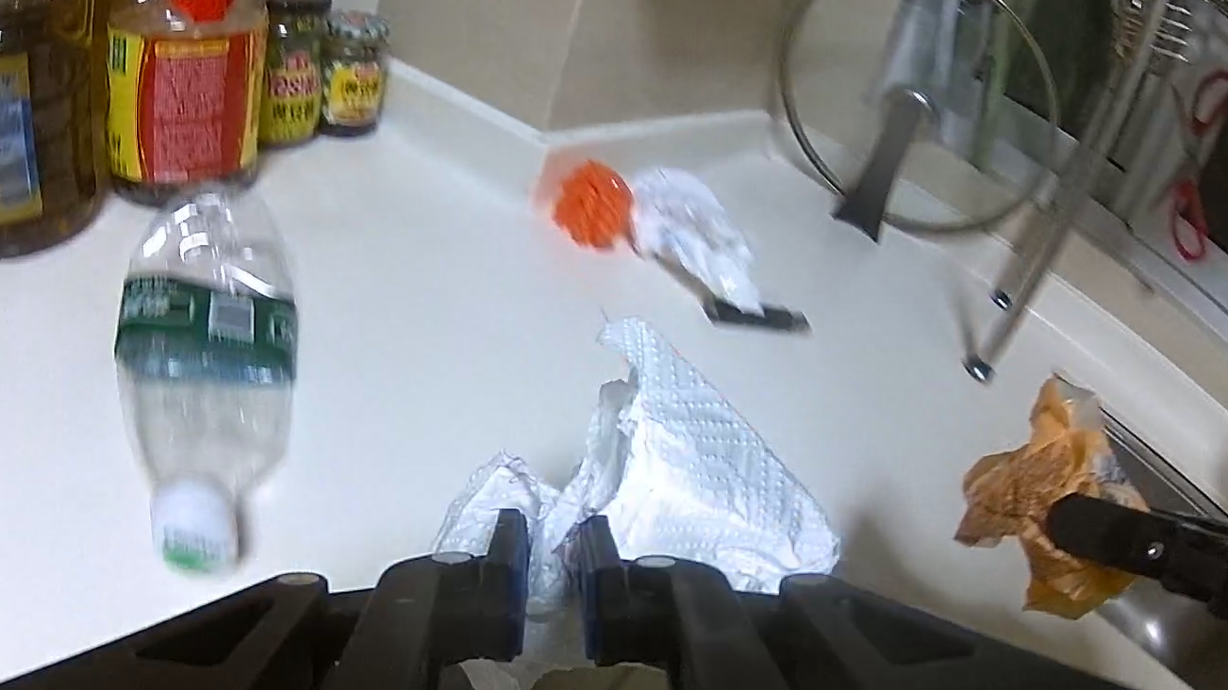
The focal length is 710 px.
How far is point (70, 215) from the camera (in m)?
0.349
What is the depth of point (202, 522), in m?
0.215
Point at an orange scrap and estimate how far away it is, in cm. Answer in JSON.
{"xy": [593, 205], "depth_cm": 49.7}
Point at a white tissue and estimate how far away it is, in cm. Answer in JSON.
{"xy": [677, 218], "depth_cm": 49.1}
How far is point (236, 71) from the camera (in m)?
0.378
